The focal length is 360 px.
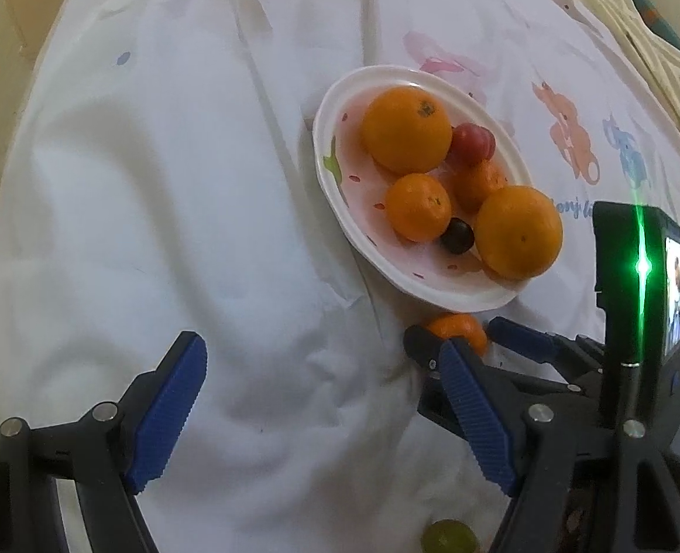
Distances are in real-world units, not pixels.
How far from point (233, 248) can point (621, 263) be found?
17.2 cm

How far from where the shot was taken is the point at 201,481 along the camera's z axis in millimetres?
143

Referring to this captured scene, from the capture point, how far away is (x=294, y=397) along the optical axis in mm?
177

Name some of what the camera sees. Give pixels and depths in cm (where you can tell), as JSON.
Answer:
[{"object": "plate", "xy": [337, 197], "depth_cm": 20.2}, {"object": "green grape", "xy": [449, 542], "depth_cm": 16.0}, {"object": "mandarin", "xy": [457, 328]}]

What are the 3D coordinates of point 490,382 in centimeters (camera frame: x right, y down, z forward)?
(4.1, 2.9, 8.9)

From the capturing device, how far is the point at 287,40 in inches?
9.10

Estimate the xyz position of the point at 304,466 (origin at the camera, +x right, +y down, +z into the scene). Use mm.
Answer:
(-17, 99, 169)

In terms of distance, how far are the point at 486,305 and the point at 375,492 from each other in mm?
131

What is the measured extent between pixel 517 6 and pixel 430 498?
641 mm

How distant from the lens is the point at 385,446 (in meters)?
0.19

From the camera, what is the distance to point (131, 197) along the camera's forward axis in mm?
158

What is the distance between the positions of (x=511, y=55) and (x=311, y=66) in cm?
27.9

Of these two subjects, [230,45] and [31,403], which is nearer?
[31,403]

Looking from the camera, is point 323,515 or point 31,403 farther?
point 323,515

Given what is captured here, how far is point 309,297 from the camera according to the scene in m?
0.19

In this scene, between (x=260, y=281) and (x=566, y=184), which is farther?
(x=566, y=184)

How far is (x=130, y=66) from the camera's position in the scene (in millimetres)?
159

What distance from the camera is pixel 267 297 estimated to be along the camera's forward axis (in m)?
0.18
